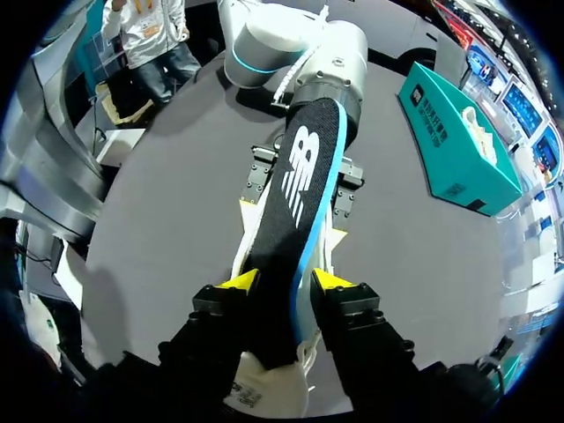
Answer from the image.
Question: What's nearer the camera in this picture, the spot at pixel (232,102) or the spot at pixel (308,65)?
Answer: The spot at pixel (308,65)

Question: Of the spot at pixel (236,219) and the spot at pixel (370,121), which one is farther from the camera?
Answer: The spot at pixel (370,121)

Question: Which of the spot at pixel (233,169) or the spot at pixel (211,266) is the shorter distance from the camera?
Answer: The spot at pixel (211,266)

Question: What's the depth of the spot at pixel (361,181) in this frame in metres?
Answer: 0.195 meters

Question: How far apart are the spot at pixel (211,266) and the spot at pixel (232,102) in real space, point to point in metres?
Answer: 0.328 meters

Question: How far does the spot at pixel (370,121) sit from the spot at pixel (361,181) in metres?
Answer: 0.249 meters

